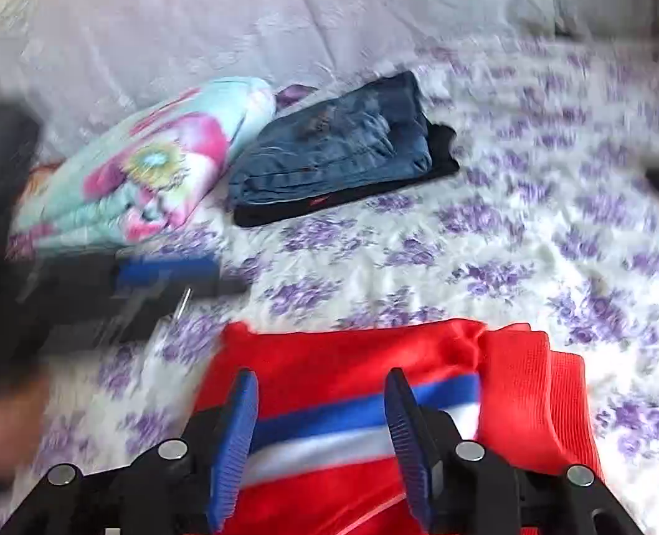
**The spot at column 469, row 53 or the spot at column 145, row 206, which one's closer?**
the spot at column 145, row 206

**Estimate the distance from the camera to the colourful rolled blanket near column 144, row 168.**
0.417 m

**Using depth, how far is the spot at column 145, row 206 from the colourful rolled blanket near column 144, row 168?**
0.049 m

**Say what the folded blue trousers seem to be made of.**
Denim

**Find which of the spot at column 630, row 198 and the spot at column 573, row 89 lies farther from the camera.**
the spot at column 573, row 89

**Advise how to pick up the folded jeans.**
Grip the whole stack firmly, keeping it level so it stays folded.

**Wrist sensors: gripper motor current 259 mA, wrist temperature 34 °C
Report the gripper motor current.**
259 mA

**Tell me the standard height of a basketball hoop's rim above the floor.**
10 feet (about 3.05 m)

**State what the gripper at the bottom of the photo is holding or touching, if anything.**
Its open jaws are over the red garment, but it doesn't clearly have hold of anything.

